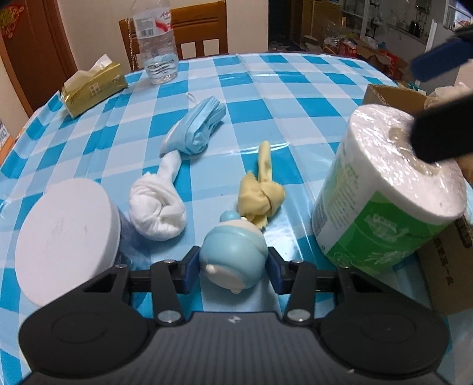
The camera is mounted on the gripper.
1. Suppose a detector swapped the horizontal pixel positions of the tissue pack and the pale blue round soft toy, with x growing rightward. Would the x-value it gives the pale blue round soft toy be too large or too small?
1. too small
2. too large
1
2. If a robot misplaced the tissue pack onto the pale blue round soft toy's location, which direction in the image fixes it, right or left?
1. right
2. left
2
3. If an editor dragged the two together until they overlapped, respecting occlusion by depth, which of the pale blue round soft toy or the tissue pack would get covered?
1. the tissue pack
2. the pale blue round soft toy
1
4. With y measured upward from the image's bottom edge, which of the tissue pack or the pale blue round soft toy comes first when sorting by y descending?
1. the tissue pack
2. the pale blue round soft toy
1
